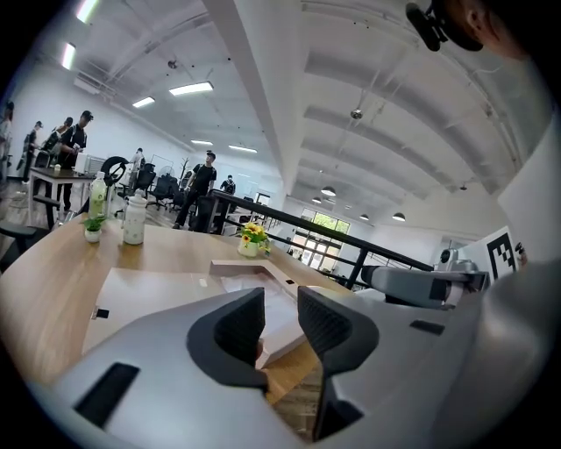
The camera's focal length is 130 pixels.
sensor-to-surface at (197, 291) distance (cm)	29
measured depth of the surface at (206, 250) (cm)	54
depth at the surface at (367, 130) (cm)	262
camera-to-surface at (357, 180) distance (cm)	502
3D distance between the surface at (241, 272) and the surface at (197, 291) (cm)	16
